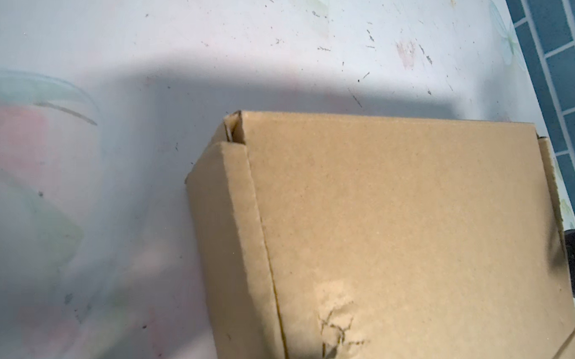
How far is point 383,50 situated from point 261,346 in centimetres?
23.0

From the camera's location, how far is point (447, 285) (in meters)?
0.129

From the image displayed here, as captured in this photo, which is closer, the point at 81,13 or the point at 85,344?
the point at 85,344

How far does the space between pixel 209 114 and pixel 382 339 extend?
0.400 ft

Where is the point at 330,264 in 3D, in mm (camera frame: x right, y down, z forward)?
(15, 28, 96)

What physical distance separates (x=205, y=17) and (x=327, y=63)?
8.1cm

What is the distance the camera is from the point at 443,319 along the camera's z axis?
0.401 feet

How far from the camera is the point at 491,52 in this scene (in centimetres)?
37.3

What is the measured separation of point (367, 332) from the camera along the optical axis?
0.097 metres

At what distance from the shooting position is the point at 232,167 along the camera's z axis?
3.49 inches

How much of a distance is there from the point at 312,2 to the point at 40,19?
0.150m

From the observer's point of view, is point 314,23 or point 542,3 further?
point 542,3

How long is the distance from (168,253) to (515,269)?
8.06 inches

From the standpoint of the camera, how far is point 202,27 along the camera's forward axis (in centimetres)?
15.4

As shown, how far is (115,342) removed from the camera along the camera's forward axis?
3.96 inches

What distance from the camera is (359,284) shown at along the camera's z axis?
101 millimetres

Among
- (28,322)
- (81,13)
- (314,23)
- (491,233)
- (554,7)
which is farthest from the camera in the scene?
(554,7)

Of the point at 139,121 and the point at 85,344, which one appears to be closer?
the point at 85,344

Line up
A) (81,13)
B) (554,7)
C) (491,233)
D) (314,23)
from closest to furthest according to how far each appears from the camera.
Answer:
1. (81,13)
2. (491,233)
3. (314,23)
4. (554,7)

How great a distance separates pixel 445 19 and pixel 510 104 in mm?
154

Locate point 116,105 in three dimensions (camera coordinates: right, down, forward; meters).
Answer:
(-0.071, -0.028, 0.123)

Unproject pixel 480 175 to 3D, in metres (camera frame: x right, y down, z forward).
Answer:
(0.118, -0.001, 0.171)

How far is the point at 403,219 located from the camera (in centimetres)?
12.3
